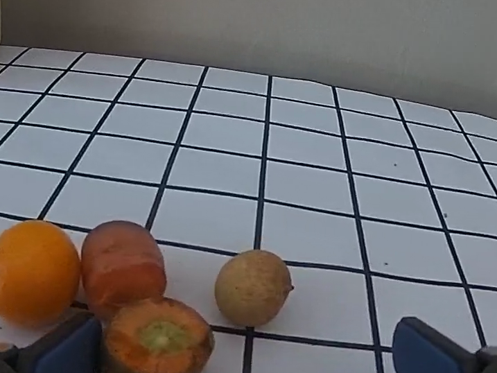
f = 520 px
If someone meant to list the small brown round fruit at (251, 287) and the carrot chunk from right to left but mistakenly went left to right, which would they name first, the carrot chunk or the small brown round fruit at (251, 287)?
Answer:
the carrot chunk
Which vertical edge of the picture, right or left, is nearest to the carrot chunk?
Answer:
left
